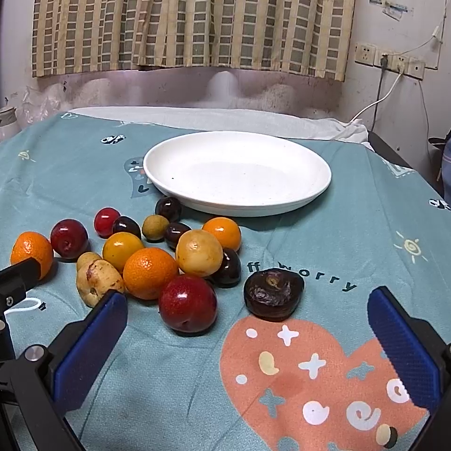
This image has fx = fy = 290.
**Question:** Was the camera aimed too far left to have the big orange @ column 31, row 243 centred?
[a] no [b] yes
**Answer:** [a]

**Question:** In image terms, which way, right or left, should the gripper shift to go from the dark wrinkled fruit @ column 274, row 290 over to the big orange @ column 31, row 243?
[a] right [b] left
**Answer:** [b]

